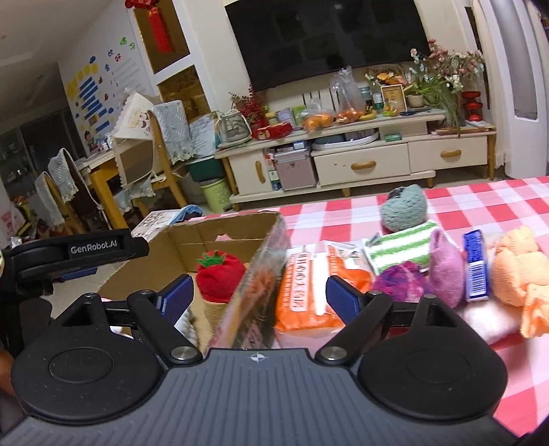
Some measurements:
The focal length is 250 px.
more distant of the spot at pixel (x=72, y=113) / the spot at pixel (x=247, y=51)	The spot at pixel (x=72, y=113)
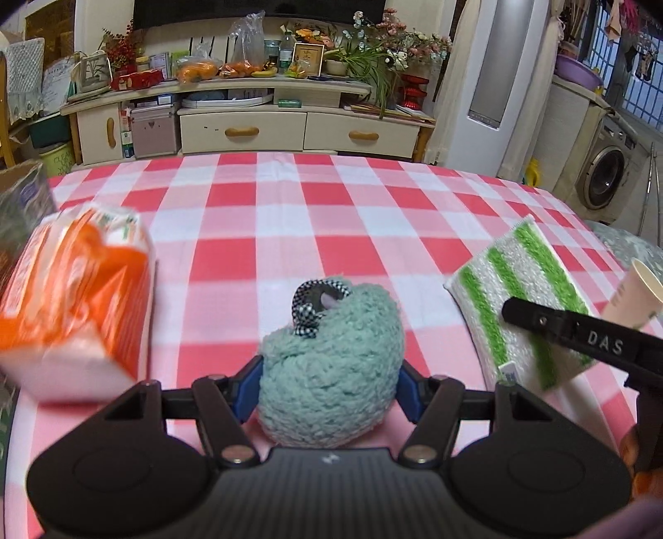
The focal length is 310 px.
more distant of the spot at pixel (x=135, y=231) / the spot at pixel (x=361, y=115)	The spot at pixel (x=361, y=115)
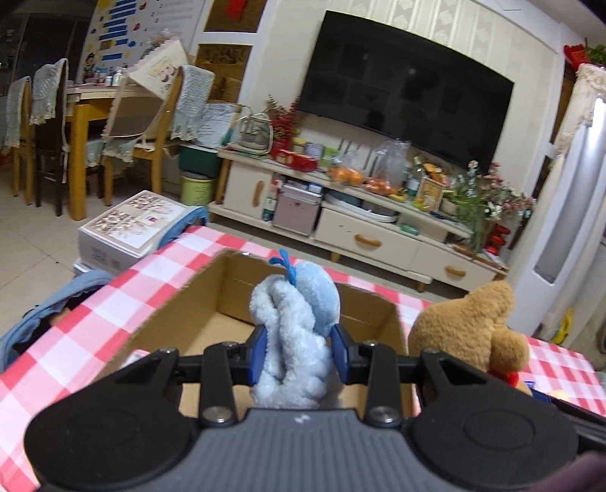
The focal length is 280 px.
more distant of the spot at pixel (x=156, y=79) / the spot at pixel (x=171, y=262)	The spot at pixel (x=156, y=79)
